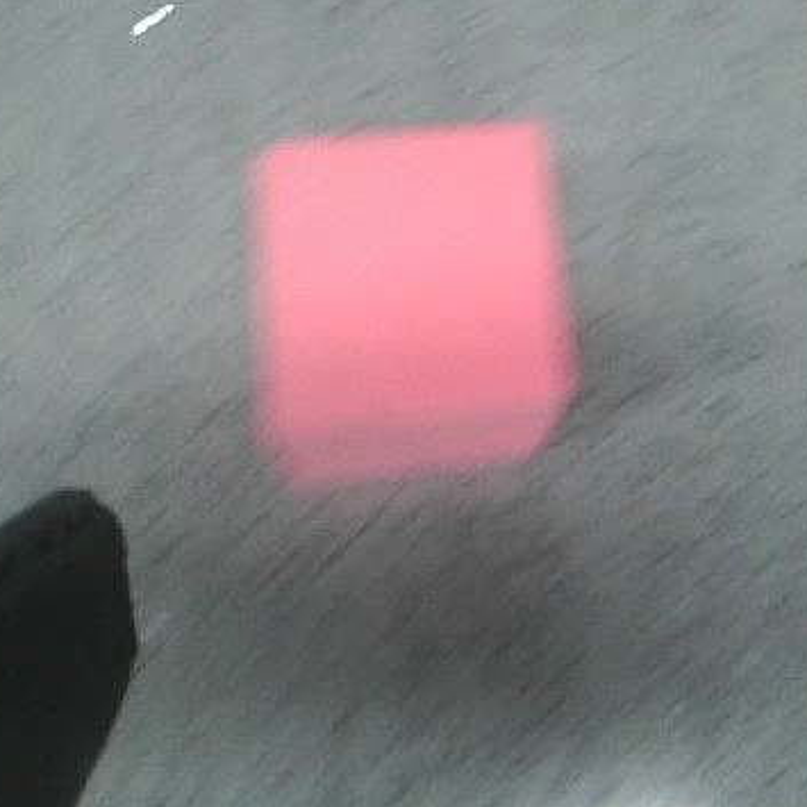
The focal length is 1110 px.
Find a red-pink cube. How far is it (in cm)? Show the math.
Pixel: (417, 348)
Edge pixels: (257, 317), (565, 290)
Apparent size = √((565 - 257)² + (317 - 290)²) = 309 px
True size ≈ 6.3 cm
Depth = focal length · true size / apparent size = 1110 · 6.3 / 309 = 22.6 cm
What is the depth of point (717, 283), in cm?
30.0
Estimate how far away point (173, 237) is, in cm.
29.2
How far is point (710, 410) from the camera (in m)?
0.29
